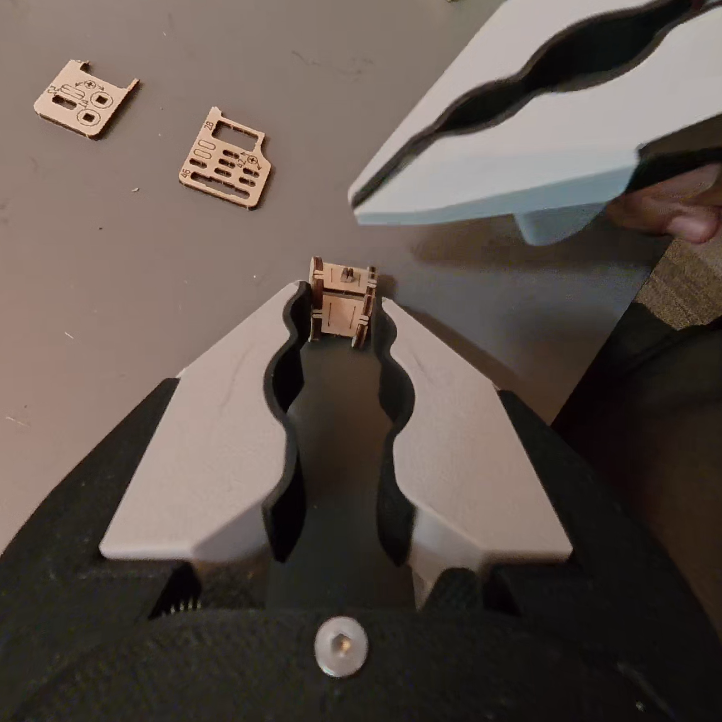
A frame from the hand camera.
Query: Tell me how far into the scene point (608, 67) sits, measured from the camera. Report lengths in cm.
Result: 11.6
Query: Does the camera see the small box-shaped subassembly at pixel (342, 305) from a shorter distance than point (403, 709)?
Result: No.
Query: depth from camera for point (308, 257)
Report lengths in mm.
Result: 162
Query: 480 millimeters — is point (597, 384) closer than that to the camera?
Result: Yes.
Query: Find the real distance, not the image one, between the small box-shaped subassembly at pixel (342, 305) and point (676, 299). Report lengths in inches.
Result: 59.1
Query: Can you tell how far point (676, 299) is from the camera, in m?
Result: 1.320
